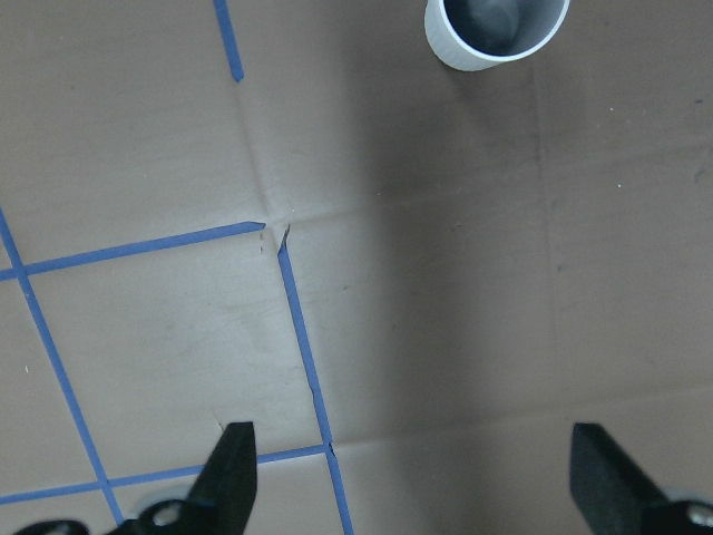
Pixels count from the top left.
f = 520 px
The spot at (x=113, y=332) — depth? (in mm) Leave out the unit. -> 486
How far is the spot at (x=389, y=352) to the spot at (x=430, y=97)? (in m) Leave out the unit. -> 0.232
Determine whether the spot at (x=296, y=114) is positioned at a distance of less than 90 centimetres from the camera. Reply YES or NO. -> YES
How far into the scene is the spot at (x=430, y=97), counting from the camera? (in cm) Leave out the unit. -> 42.6
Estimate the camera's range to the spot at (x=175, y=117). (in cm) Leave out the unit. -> 42.9
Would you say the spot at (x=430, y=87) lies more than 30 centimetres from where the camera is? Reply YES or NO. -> YES
